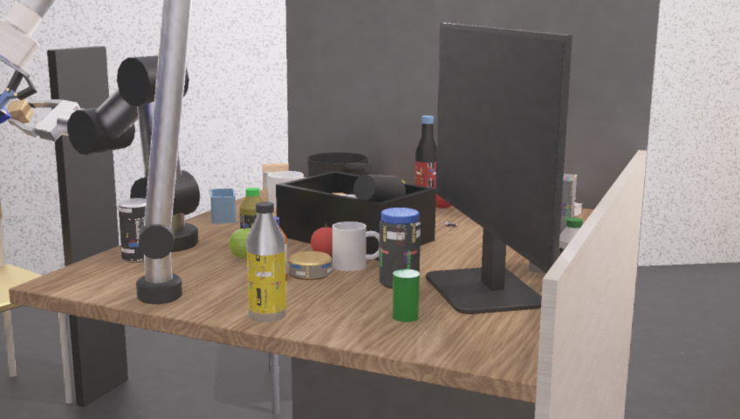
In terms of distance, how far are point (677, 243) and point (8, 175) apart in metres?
3.619

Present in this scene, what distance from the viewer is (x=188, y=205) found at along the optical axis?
185.0cm

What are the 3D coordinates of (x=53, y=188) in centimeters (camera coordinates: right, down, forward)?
(-158.9, -10.3, 429.3)

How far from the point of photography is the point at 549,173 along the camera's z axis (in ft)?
4.200

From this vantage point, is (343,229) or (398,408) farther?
(398,408)

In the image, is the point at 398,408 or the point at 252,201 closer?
the point at 252,201

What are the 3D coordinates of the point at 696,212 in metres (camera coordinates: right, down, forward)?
(1.849, 0.017, 4.837)

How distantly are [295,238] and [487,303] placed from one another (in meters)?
0.567

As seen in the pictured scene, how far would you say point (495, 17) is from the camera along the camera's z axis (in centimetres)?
222.0

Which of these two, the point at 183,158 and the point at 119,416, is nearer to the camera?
the point at 119,416

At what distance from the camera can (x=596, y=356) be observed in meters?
1.629

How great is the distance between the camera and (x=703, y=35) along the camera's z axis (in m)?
4.590

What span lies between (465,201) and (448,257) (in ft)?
0.629

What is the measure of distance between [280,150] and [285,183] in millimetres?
2507

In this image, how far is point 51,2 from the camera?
4.663 ft

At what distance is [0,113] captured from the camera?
4.718 ft

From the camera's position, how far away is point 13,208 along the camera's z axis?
4288mm
